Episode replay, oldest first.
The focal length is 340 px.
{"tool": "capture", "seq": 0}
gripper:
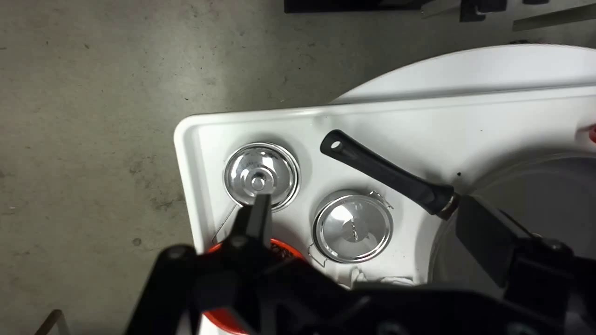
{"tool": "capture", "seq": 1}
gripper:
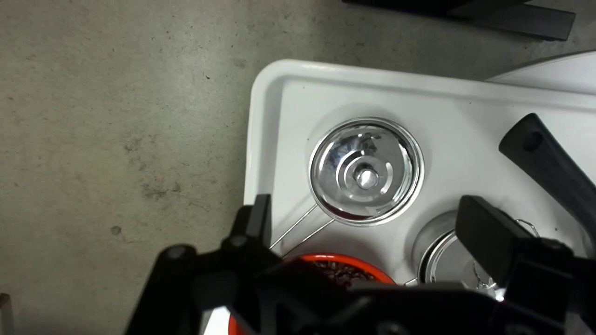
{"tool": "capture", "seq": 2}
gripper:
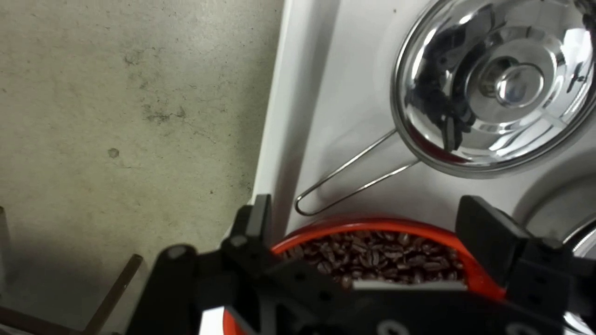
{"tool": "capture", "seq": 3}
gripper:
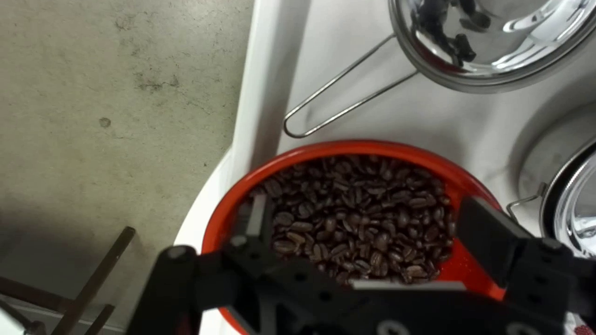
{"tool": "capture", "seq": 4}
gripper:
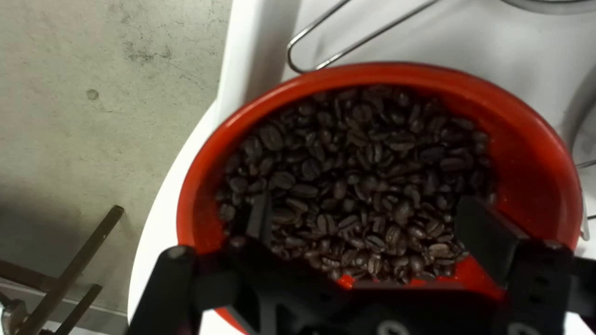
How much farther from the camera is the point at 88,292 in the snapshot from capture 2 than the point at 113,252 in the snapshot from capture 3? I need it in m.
0.223
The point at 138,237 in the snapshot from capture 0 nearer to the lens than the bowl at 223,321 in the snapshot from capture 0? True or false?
False
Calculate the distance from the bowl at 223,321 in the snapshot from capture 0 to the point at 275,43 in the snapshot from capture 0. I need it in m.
0.897
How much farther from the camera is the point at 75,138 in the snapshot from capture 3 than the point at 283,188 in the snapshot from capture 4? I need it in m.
0.925
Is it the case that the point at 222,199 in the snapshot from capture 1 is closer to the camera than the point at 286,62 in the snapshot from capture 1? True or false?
False
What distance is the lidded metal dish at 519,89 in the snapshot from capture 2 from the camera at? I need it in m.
0.148
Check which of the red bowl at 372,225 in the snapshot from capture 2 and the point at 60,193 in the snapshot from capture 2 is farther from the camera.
point at 60,193 in the snapshot from capture 2
